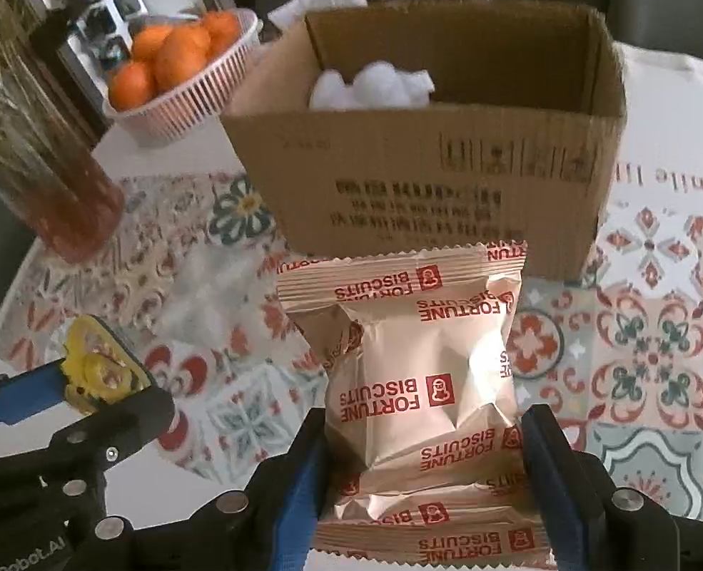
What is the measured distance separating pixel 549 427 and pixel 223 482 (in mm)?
273

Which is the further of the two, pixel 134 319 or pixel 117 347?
pixel 134 319

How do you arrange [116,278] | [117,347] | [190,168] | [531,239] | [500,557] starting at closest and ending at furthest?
[500,557]
[117,347]
[531,239]
[116,278]
[190,168]

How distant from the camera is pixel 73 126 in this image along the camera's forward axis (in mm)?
1707

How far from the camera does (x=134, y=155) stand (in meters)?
0.57

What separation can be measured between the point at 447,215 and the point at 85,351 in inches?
8.57

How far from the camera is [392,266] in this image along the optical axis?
11.2cm

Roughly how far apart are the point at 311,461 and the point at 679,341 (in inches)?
11.24

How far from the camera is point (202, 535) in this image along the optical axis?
0.07m

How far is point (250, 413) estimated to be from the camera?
1.042 feet

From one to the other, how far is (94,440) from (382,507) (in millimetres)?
92

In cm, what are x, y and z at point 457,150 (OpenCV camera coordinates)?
(5.4, -7.2, 22.0)

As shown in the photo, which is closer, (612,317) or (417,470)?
(417,470)

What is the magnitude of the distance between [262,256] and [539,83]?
27.9cm

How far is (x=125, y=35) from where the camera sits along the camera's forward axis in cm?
143.7

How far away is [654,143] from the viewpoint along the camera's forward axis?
34.1 cm

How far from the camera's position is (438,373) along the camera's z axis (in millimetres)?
95

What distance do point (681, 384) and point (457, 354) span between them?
246 millimetres

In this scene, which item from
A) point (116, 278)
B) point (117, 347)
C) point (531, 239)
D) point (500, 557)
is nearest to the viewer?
point (500, 557)

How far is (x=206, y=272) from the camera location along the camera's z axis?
15.85 inches

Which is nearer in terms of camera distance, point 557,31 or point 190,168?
point 557,31

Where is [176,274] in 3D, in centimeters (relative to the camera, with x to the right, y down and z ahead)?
(-17.5, -1.2, 41.5)

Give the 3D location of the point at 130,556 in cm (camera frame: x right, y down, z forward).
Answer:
(-4.4, 4.9, 6.3)
